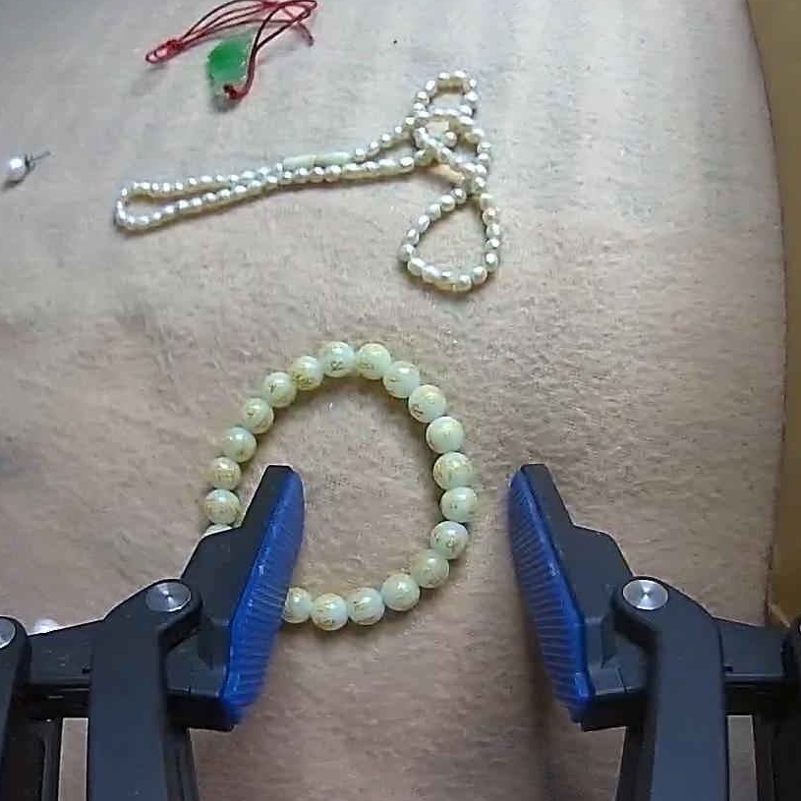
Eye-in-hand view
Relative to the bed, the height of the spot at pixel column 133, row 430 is 0.0 cm.
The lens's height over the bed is 12.3 cm.
